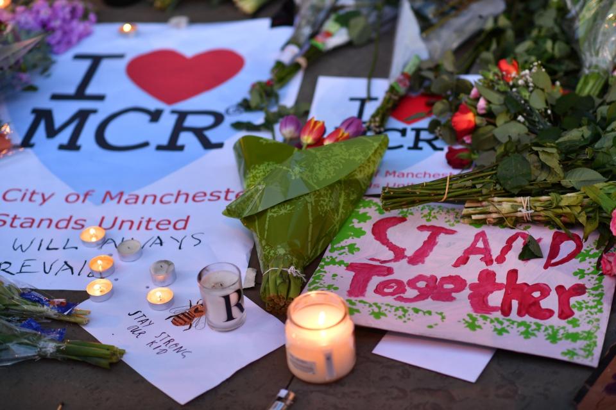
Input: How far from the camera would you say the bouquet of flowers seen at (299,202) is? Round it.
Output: About 1.4 m from the camera.
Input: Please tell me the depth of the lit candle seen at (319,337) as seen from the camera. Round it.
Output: Looks like 1.2 m.
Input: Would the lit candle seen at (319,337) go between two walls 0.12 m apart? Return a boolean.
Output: true
